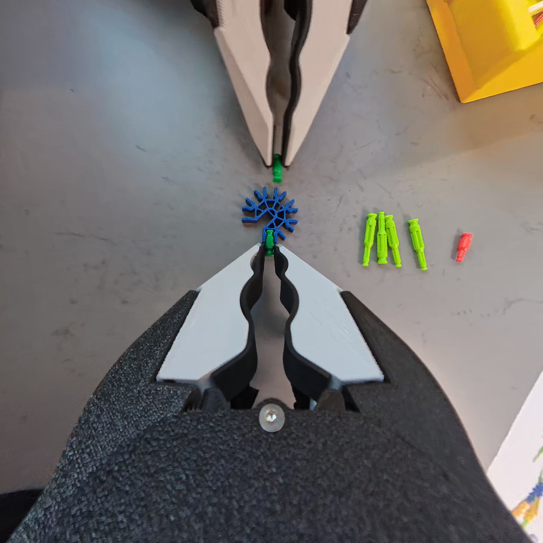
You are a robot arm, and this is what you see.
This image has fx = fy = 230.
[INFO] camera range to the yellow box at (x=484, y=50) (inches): 5
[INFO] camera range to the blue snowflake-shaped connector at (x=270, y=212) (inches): 6
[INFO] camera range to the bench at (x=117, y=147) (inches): 6
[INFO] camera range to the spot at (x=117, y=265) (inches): 6
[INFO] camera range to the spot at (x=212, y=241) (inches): 6
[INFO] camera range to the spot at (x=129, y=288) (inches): 6
